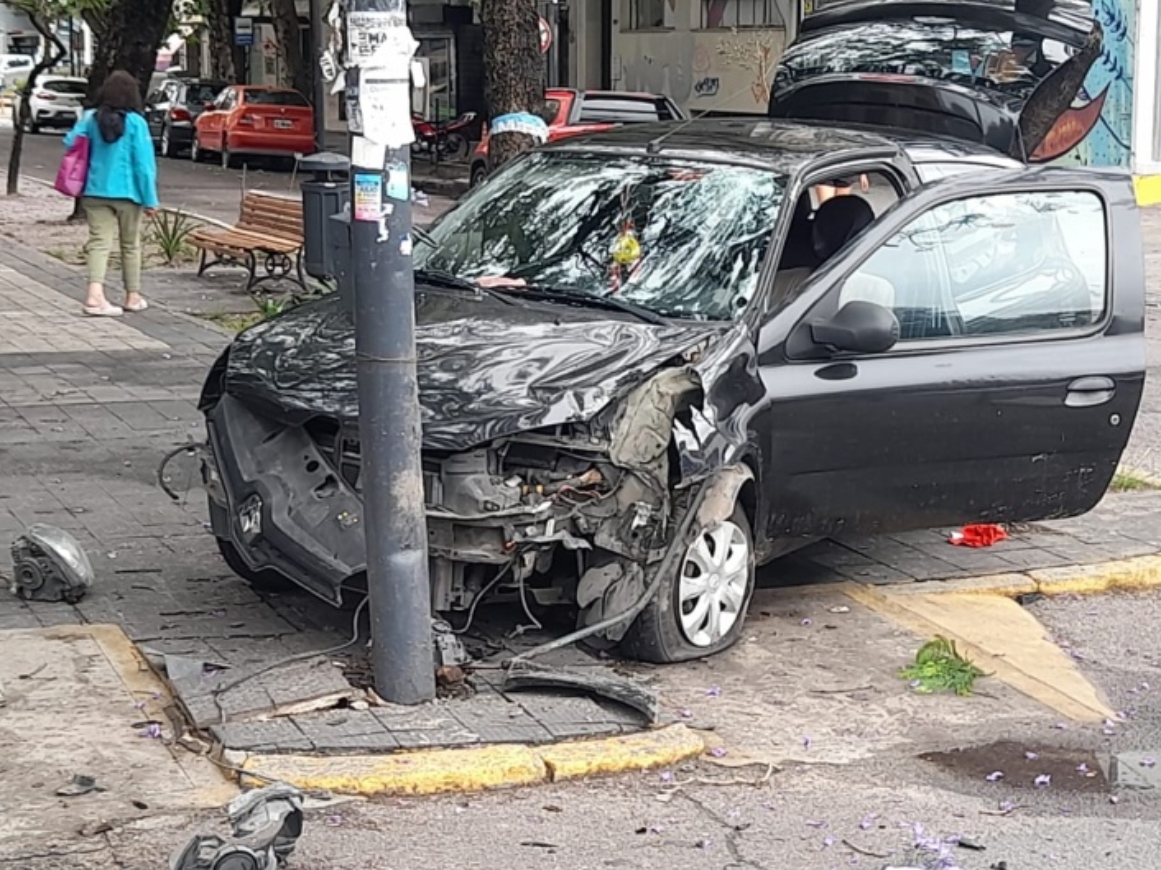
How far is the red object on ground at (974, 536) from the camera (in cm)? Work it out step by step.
Edges: (947, 538), (1008, 534)
Real span ≈ 26.9 cm
Span in the image = sqrt((1008 - 947)^2 + (538 - 534)^2) = 61 px
Focal length ≈ 1930 px
Depth = focal length * real span / span in the image = 1930 * 26.9 / 61 = 851.1 cm
